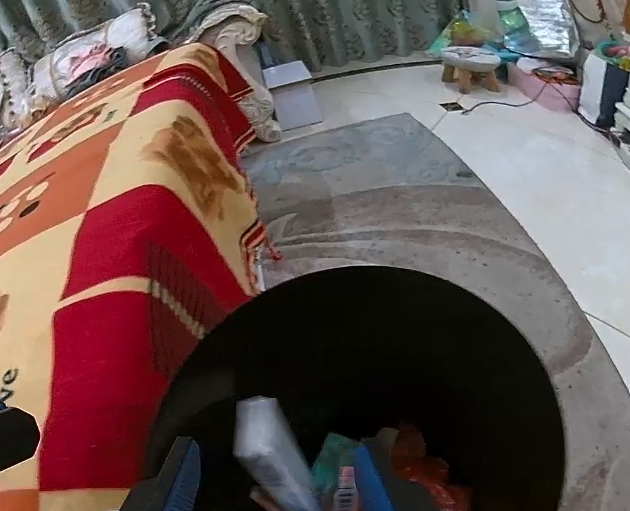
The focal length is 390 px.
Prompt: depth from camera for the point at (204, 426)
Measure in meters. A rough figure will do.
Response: 0.19 m from the camera.

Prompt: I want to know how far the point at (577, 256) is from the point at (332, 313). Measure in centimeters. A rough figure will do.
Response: About 84 cm.

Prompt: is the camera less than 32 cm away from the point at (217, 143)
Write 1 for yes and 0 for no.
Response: 0

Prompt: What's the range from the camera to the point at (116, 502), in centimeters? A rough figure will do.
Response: It's roughly 13 cm from the lens.

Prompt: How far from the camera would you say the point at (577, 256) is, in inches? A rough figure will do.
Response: I'd estimate 31 in.

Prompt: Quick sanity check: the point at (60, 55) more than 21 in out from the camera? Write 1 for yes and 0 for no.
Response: 1

